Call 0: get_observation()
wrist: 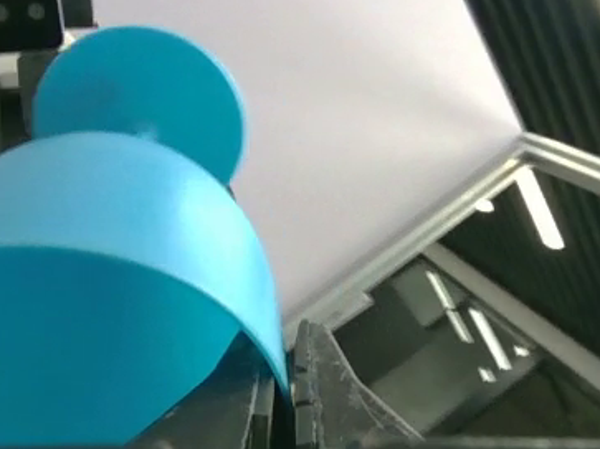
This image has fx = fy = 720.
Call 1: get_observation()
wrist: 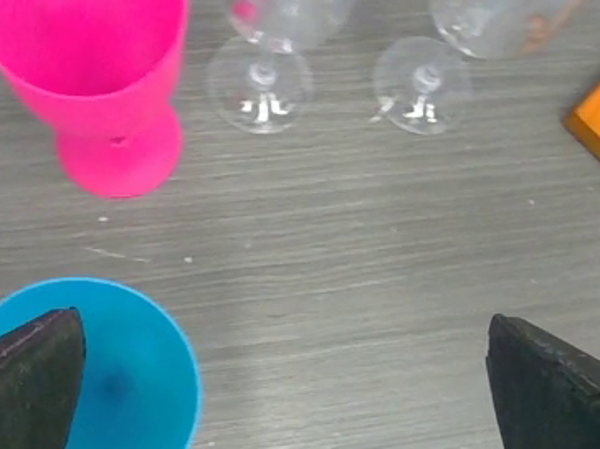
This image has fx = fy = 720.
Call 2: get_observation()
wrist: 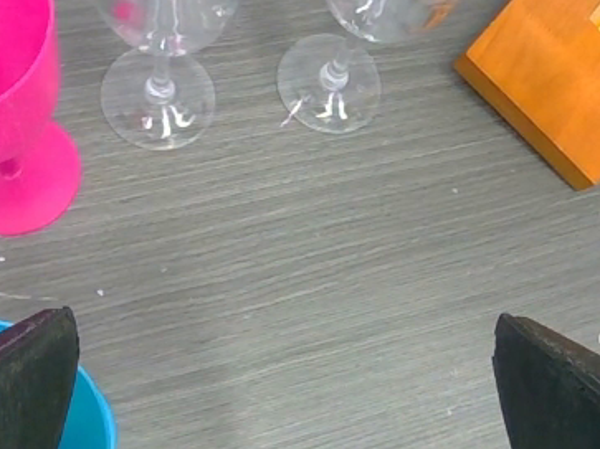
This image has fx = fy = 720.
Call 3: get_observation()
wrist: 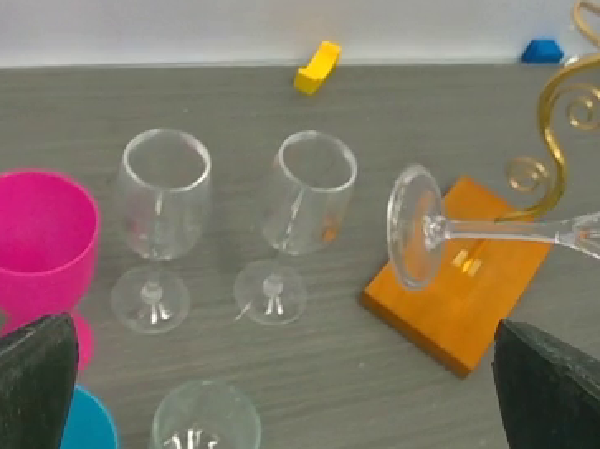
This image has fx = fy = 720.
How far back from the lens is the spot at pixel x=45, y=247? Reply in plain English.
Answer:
The spot at pixel x=45, y=247 sits about 20.1 inches away.
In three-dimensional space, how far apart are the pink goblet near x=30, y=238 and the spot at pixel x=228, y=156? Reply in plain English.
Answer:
About 11.2 inches.
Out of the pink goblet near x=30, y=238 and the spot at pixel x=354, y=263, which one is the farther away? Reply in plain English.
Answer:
The spot at pixel x=354, y=263 is more distant.
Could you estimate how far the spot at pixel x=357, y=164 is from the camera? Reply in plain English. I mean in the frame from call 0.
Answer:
Estimated at 36.1 inches.
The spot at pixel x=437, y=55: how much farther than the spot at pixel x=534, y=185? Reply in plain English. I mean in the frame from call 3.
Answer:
Around 6.0 inches deeper.
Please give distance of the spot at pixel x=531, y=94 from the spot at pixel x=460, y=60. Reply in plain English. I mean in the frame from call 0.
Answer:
Roughly 98.4 inches in a straight line.
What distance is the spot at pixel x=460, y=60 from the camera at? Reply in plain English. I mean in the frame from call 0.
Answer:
Roughly 36.3 inches.
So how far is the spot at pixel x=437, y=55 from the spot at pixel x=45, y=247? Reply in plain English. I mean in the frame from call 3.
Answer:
~25.2 inches
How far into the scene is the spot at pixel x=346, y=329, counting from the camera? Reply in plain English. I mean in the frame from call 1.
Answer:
It's about 17.0 inches away.
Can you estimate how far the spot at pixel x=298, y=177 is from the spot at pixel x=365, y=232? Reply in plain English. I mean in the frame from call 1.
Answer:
About 2.1 inches apart.
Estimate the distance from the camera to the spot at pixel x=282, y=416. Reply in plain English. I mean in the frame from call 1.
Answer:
16.3 inches from the camera.
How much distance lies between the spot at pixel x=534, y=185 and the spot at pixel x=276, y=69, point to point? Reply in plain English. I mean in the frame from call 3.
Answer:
~13.0 inches
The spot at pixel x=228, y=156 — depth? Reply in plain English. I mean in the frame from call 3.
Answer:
Estimated at 29.5 inches.
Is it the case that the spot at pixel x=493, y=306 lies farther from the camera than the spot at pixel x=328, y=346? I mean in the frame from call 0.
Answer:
yes
